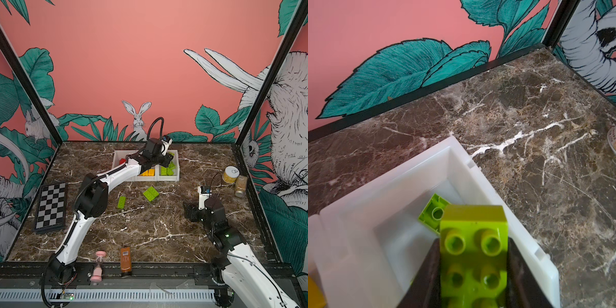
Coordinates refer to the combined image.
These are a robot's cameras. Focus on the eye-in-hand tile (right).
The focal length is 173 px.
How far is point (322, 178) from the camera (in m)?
0.21
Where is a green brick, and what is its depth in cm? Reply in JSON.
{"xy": [473, 269], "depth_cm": 7.6}
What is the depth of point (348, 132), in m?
0.24
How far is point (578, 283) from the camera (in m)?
0.20
